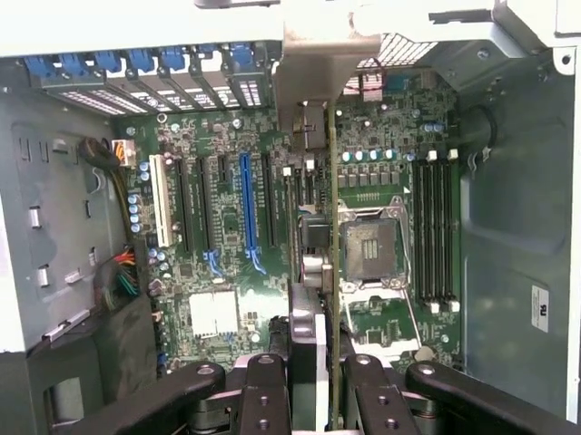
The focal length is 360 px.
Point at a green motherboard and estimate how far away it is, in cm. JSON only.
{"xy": [221, 271], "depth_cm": 34.8}
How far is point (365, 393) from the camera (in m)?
0.086
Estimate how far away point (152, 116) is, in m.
0.333
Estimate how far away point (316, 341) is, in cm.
11.2
